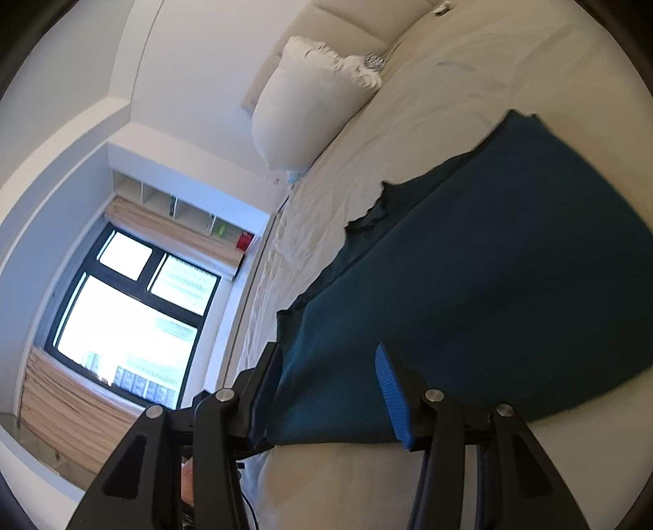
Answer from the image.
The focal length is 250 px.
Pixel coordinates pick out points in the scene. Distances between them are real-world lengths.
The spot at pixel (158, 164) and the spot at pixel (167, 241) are 0.81 m apart.
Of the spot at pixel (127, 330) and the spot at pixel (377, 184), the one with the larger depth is the spot at pixel (127, 330).
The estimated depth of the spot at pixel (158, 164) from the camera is 1.64 m.
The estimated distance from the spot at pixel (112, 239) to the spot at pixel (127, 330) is 1.05 m.
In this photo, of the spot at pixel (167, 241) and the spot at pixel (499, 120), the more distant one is the spot at pixel (167, 241).
